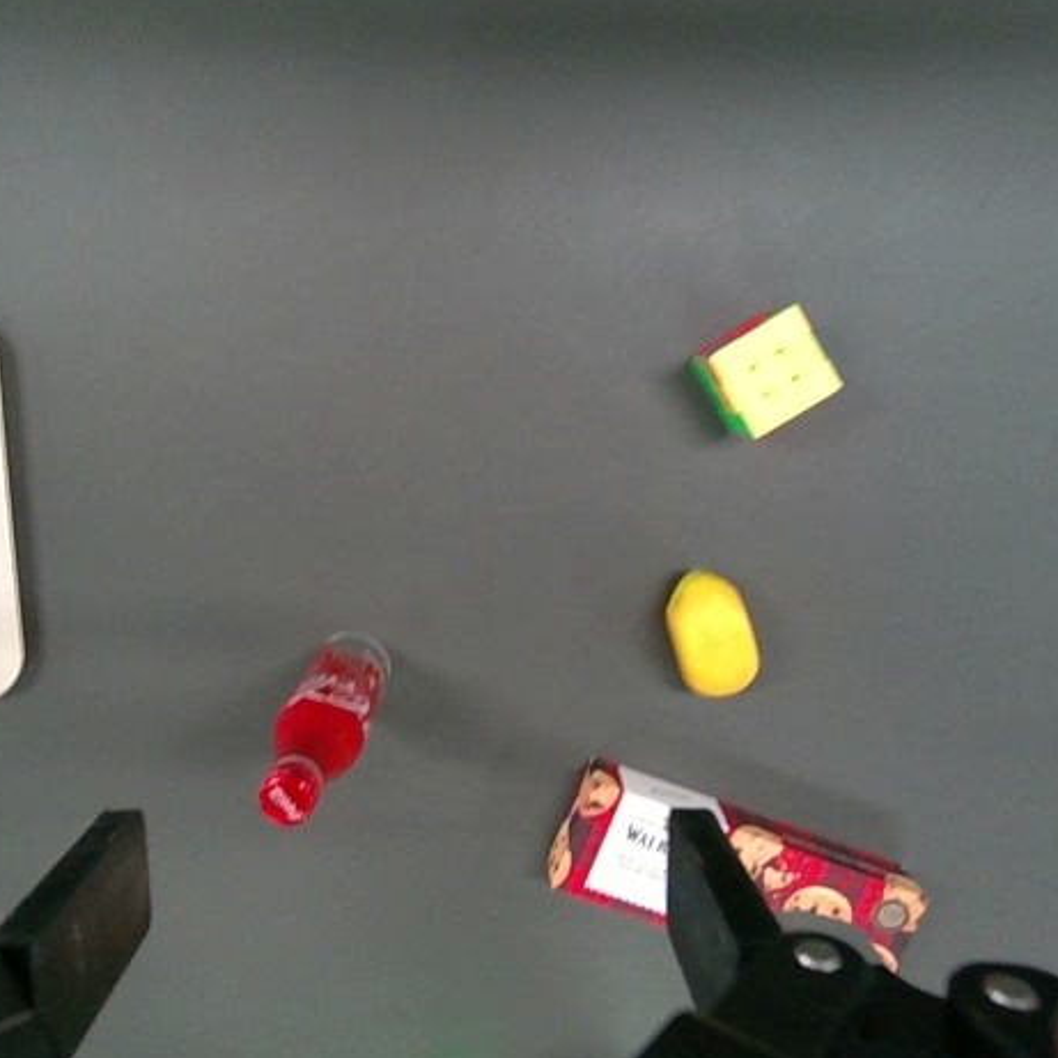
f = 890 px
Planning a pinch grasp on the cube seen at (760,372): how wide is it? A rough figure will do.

It's about 3 inches across.

